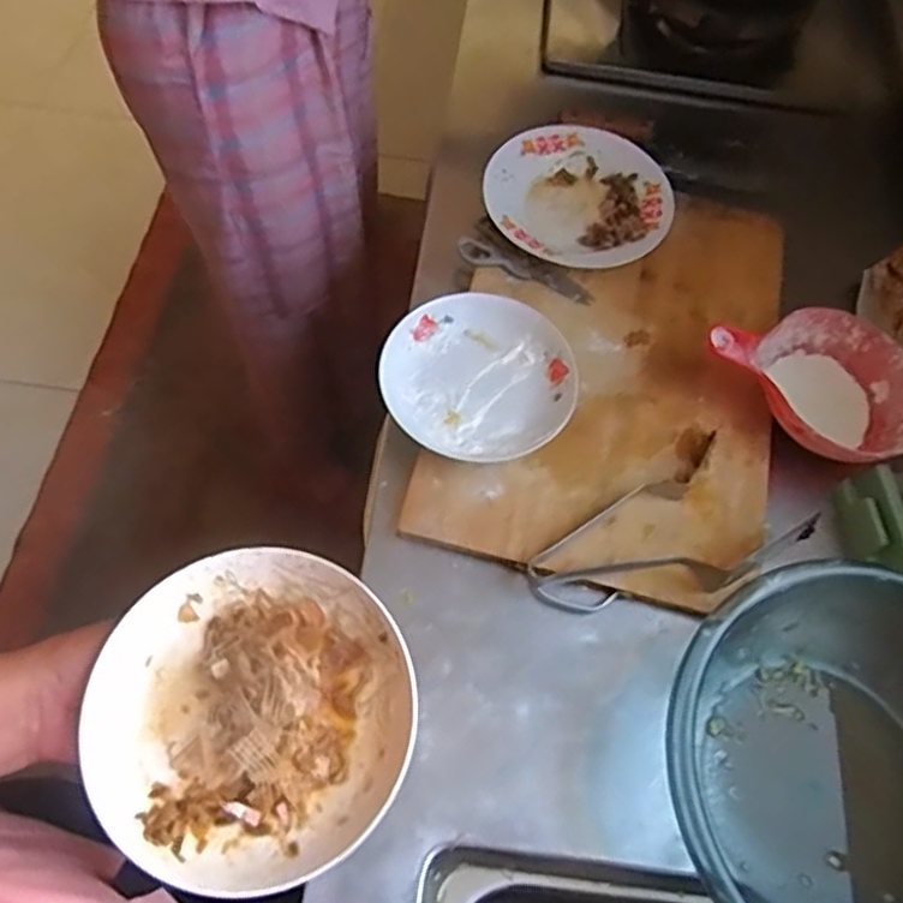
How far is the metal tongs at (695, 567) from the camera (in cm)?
70.1
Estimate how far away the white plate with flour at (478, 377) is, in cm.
77.3
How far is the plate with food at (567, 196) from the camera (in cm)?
89.8
